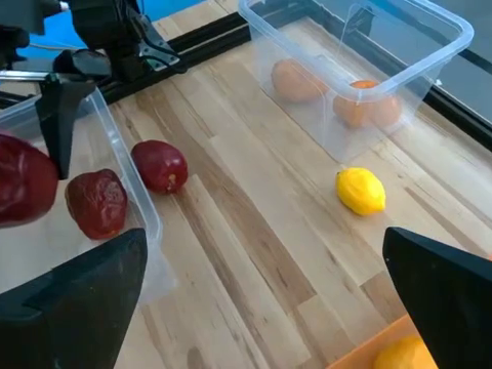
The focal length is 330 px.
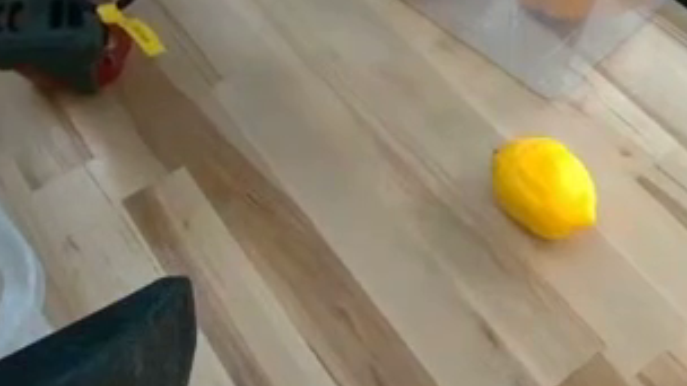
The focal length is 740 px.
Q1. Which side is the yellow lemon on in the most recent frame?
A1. Right.

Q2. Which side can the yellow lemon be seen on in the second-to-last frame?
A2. Right.

